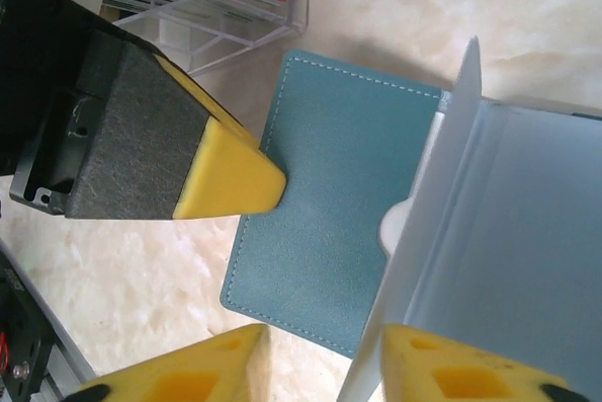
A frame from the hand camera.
The end effector points straight at the grained teal cover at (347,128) after shifting 0.3 in to the right and 1.2 in up.
The along-axis distance from the fingertips to the grained teal cover works out to 2.7 in.
